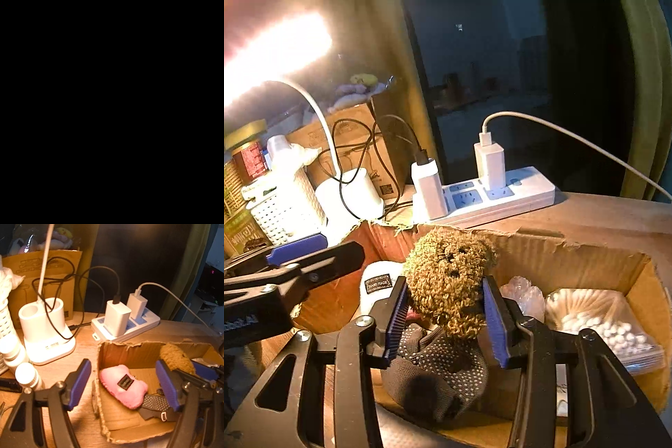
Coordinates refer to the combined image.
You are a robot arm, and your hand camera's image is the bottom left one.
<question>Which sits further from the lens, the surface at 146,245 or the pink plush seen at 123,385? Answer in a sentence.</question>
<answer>As for the pink plush seen at 123,385 and the surface at 146,245, the farther away is the surface at 146,245.</answer>
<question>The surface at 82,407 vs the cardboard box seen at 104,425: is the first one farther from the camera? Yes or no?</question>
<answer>Yes.</answer>
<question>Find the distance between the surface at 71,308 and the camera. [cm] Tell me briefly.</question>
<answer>The surface at 71,308 is at a depth of 26.7 centimetres.</answer>
